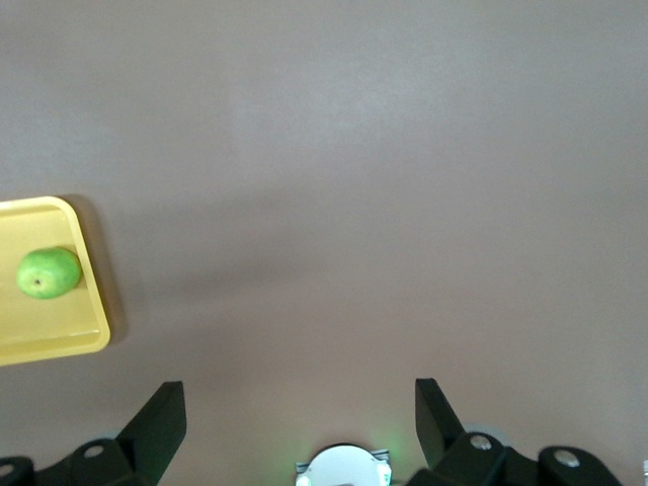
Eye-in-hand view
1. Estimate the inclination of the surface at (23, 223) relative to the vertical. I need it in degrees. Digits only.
88
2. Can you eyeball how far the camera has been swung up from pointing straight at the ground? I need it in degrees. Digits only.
15
